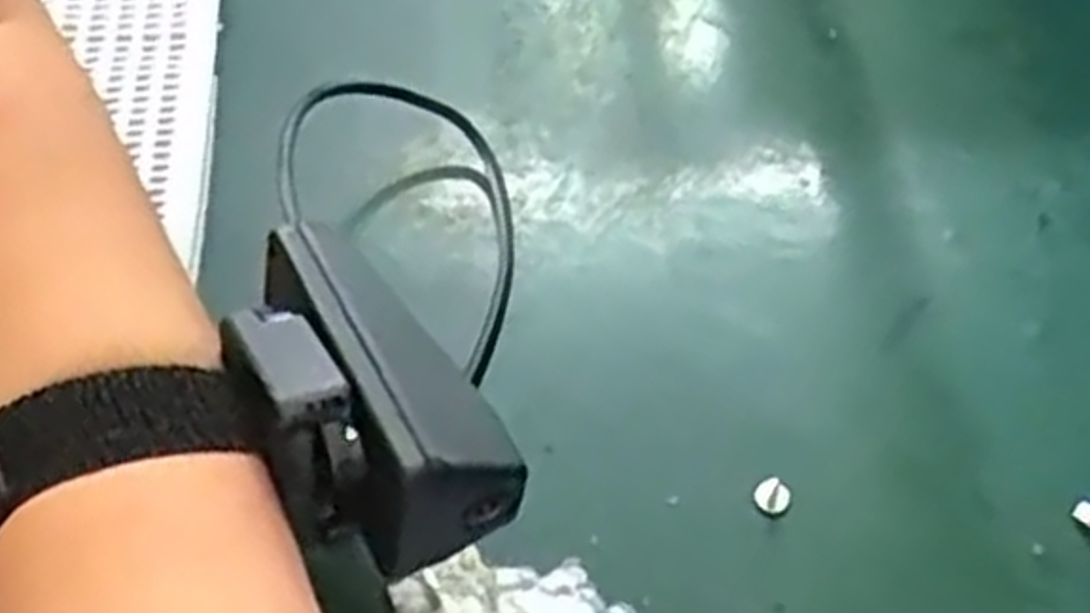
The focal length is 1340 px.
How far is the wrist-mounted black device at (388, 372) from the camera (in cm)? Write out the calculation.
Edge pixels: (271, 230), (476, 541)
True size ≈ 7.3 cm
Size in the image = √((476 - 271)² + (541 - 230)²) = 372 px
Distance from the camera = focal length · true size / size in the image = 1340 · 7.3 / 372 = 26.3 cm
